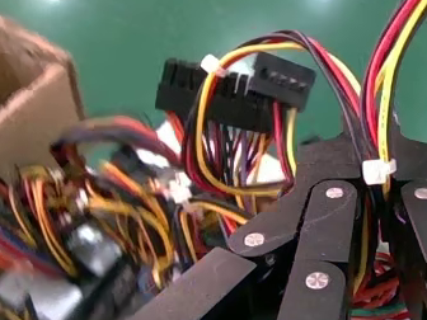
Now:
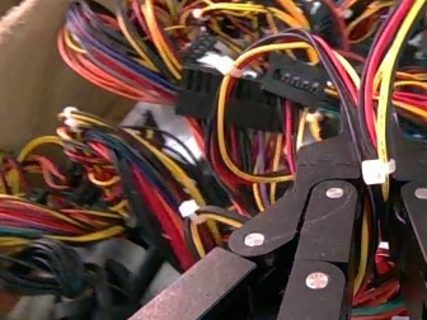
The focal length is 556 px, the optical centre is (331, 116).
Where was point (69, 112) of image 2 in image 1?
out of view
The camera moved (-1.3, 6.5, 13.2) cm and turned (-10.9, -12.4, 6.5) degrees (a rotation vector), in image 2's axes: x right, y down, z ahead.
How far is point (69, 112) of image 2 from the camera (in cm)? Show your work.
Match in image 1: out of view, so can't triangulate
Depth ≈ 27.4 cm
